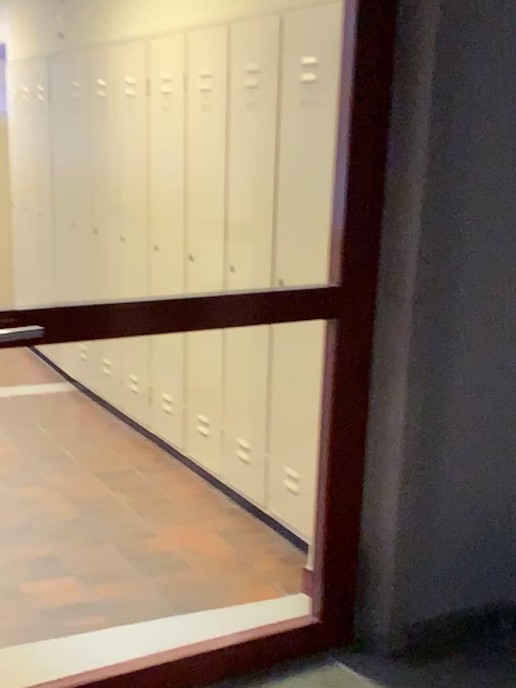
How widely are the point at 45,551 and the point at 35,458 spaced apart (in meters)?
1.17

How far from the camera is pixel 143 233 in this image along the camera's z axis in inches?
192

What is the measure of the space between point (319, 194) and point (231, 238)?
0.63 m

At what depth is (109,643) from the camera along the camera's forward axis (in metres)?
3.04

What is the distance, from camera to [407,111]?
108 inches

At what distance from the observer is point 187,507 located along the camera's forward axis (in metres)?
4.21

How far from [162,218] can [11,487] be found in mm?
1358

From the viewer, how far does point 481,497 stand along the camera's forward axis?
10.5ft

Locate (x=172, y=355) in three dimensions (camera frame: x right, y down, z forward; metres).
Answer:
(-0.39, 0.05, 4.72)

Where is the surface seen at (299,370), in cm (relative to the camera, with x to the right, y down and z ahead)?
(15, 10, 378)

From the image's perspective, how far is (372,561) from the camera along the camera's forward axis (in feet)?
9.87

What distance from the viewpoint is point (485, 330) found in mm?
3058

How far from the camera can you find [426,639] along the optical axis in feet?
10.2

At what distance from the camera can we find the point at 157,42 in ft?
14.8

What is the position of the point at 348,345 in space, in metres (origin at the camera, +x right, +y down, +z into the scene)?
(0.25, 0.01, 2.86)
